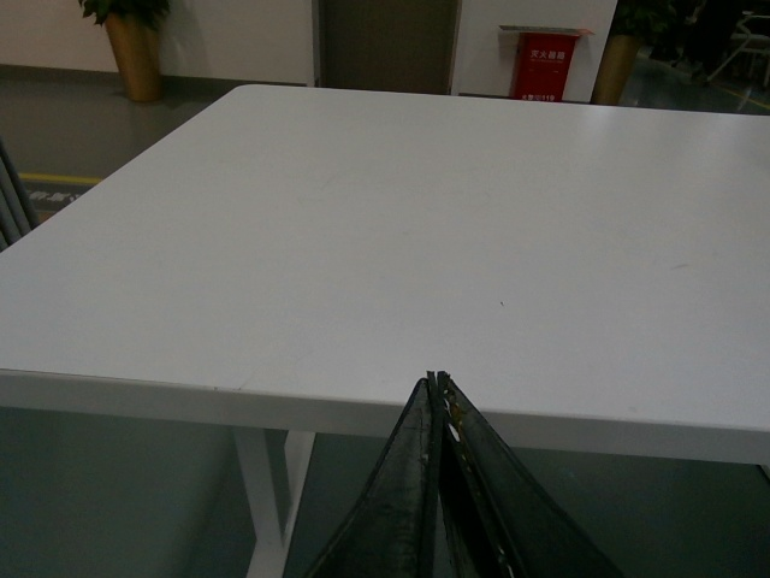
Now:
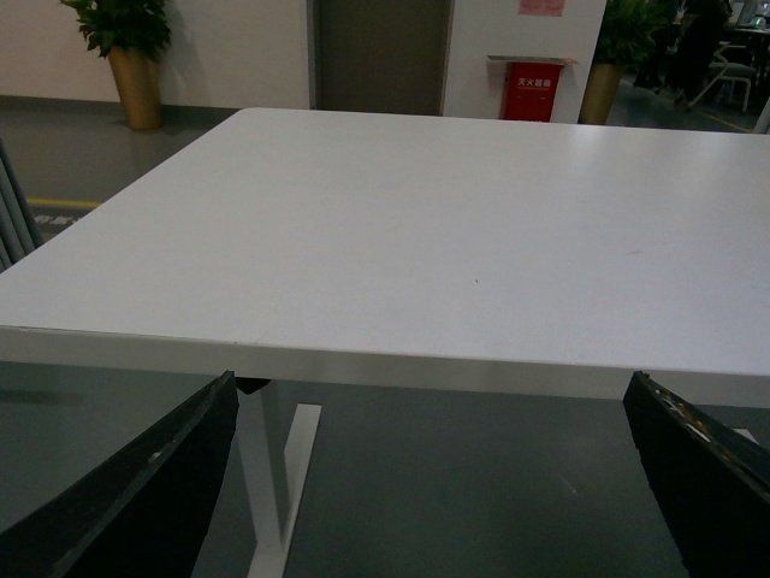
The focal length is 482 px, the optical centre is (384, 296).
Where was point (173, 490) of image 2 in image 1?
on the gripper
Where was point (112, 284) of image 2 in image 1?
[77, 306]
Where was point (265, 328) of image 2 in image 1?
[252, 368]
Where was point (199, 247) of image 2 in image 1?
[181, 257]
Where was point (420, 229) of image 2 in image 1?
[434, 234]
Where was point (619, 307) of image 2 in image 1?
[669, 339]
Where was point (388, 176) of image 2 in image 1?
[396, 167]
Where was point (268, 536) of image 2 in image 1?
[268, 538]
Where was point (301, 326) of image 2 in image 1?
[295, 366]
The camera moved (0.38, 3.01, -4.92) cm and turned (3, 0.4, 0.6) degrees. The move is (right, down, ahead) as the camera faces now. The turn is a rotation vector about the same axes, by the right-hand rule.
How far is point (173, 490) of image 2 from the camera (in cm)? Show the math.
Match in image 1: it moves with the camera, so can't triangulate
Estimated depth ≈ 7.6 cm
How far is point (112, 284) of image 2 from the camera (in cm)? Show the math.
Match in image 1: (77, 306)
Lens distortion: small
With the camera's turn undone = (77, 306) rotated by (-3, -0.4, -0.6) degrees = (72, 335)
Disparity in y = 335 - 284 = 51 px
Pixels from centre = 335 - 296 = 39 px
Depth = (focal length × move down - pixels from centre × move ahead) / disparity = (482 × 3.01 - 39 × (-4.92)) / 51 = (1450.82 - (-191.88)) / 51 = 1642.7 / 51 = 32.2 cm
